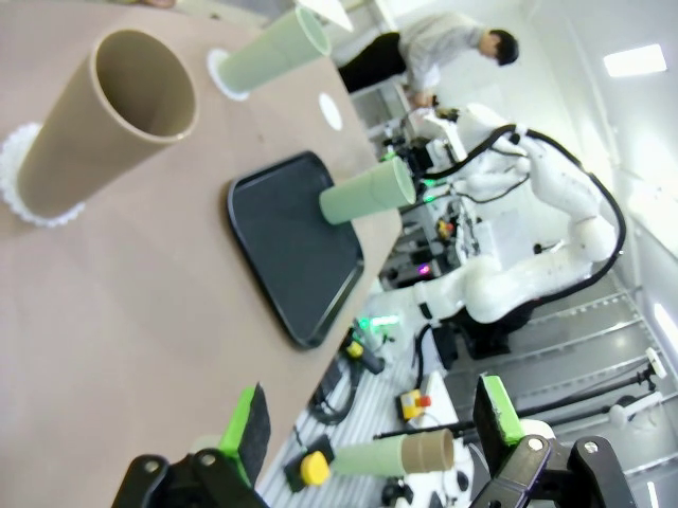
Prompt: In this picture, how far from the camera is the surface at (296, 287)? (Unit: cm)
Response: Around 56.6 cm

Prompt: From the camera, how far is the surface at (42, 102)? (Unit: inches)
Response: Around 10.5 in

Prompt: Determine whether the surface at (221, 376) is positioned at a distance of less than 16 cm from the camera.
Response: No

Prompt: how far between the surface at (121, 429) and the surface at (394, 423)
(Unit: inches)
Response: Around 36.8 in

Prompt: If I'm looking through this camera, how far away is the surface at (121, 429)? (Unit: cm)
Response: Around 26.9 cm

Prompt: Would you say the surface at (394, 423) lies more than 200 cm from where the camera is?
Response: No

